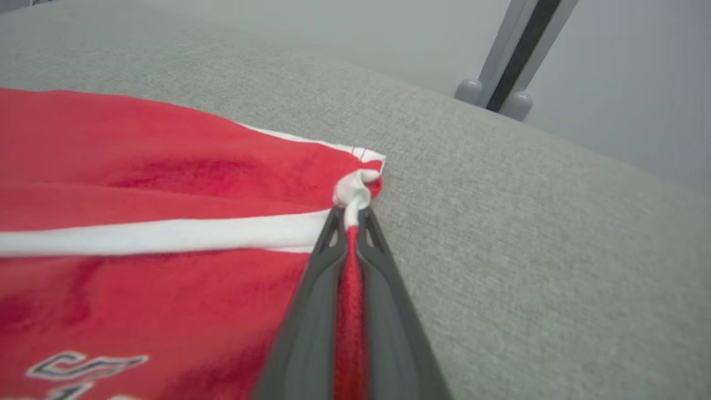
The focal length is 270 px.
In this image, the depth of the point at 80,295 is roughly 81 millimeters.
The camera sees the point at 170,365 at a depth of 73 millimeters.
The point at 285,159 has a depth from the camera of 122 millimeters.
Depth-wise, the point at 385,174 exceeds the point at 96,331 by 70 millimeters.
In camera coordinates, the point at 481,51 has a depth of 432 millimeters.
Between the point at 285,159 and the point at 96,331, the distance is 86 millimeters.
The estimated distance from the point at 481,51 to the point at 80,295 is 526 millimeters.
